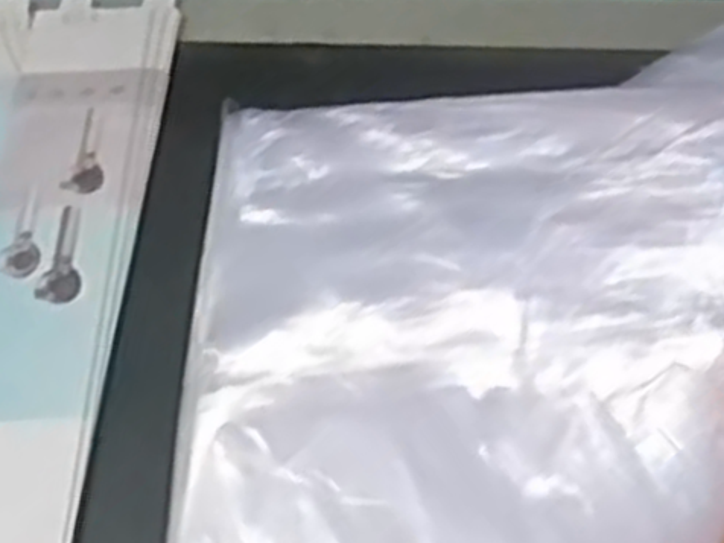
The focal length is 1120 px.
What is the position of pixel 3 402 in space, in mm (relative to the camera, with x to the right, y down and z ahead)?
(-140, 50, 476)

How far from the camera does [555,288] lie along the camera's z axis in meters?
0.42

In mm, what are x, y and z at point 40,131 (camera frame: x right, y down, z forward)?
(-143, -64, 523)

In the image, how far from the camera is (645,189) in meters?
0.44

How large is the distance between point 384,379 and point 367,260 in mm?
55

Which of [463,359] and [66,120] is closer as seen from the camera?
[463,359]

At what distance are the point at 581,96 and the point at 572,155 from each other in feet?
0.12

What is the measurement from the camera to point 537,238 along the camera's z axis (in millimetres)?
437

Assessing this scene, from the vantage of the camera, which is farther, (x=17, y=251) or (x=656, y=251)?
(x=17, y=251)

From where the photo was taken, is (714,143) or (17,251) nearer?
(714,143)

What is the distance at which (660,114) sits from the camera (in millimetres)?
455

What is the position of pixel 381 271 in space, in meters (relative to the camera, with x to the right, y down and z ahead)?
(0.008, -0.001, 0.446)

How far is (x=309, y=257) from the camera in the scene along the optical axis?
45.9 centimetres

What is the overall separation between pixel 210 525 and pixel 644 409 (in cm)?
16.0

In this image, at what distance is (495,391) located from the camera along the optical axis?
0.41 meters

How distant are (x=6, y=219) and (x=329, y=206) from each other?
143mm

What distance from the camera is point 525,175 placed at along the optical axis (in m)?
0.46

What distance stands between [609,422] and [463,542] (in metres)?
0.07

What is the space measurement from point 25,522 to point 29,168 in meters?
0.15

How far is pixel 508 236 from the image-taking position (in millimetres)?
441

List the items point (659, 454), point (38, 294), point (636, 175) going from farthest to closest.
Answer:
point (38, 294) > point (636, 175) > point (659, 454)

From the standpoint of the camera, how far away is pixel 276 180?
486mm

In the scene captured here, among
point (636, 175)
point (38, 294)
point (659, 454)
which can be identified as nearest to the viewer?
point (659, 454)
